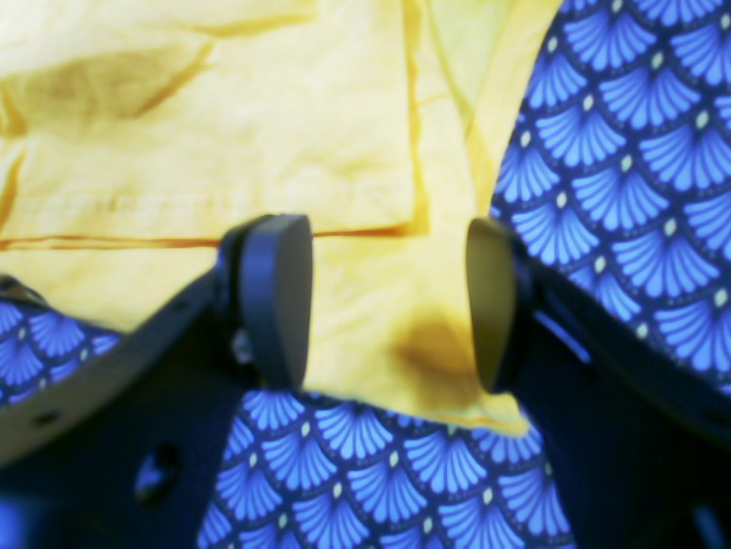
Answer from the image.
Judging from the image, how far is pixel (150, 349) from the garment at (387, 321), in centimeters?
10.4 cm

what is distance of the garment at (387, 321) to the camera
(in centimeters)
16.5 cm

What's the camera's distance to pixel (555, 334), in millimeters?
75 mm

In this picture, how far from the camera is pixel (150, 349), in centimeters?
7.1 cm

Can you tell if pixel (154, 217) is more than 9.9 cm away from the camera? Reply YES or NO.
YES

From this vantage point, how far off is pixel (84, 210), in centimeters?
19.6 cm

